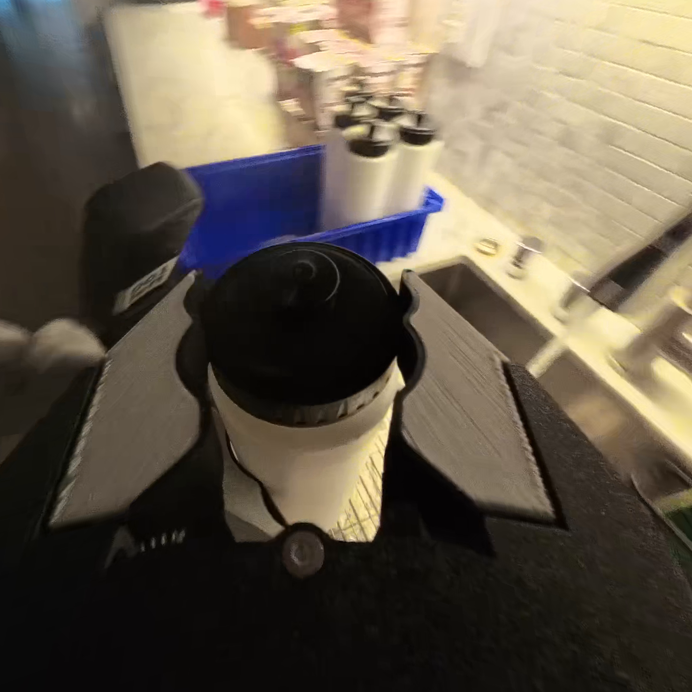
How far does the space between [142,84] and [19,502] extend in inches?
60.37

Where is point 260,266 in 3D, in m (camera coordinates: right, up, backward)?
(-0.029, 0.027, -0.121)

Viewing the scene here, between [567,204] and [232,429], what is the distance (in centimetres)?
67.2

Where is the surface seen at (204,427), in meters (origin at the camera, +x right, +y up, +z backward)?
(-0.028, -0.016, -0.073)

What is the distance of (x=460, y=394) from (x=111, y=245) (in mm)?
133

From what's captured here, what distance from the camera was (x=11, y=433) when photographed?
0.751 ft

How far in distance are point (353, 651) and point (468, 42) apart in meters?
0.869

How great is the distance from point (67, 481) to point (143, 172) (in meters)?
0.119

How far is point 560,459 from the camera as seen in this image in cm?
7.6

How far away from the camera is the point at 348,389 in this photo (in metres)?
0.115

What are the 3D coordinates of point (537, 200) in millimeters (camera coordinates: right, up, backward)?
(321, 254, -665)

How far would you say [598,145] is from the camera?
0.552 meters

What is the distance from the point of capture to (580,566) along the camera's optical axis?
6.1cm

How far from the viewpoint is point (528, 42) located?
0.577 m

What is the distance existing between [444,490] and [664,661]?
0.097 ft

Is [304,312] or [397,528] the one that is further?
[304,312]

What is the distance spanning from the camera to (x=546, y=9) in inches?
21.20

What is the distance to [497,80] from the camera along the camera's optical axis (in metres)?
0.646

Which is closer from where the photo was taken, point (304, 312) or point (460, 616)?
point (460, 616)

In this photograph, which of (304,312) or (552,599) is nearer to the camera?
(552,599)

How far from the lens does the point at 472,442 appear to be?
77 millimetres
